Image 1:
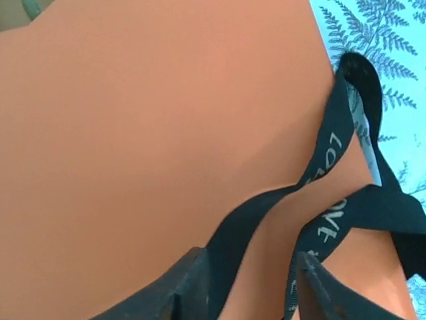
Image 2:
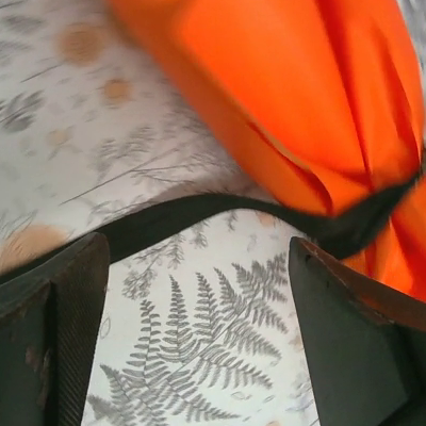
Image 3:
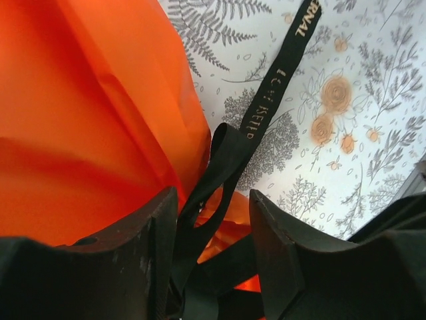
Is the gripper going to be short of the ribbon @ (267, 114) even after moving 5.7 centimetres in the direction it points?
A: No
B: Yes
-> B
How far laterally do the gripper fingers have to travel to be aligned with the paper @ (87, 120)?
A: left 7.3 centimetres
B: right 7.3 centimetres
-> A
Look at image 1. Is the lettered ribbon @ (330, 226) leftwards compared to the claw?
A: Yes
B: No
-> B
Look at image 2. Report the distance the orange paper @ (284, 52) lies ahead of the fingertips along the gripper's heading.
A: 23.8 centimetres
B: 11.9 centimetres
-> B
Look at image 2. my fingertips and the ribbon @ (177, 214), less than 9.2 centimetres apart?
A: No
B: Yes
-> A
